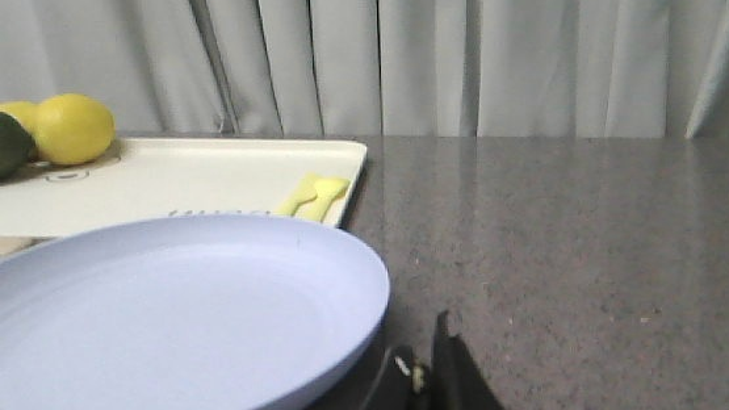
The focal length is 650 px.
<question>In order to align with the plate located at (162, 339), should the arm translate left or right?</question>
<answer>The answer is left.</answer>
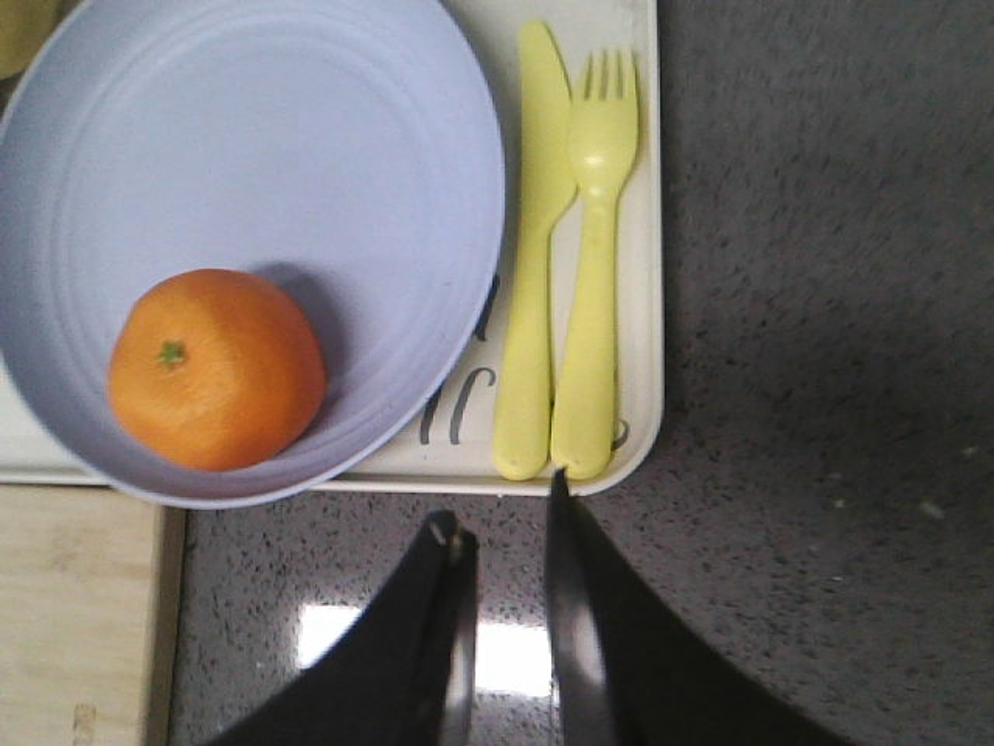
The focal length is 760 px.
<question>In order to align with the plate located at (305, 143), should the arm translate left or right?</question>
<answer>The answer is left.</answer>
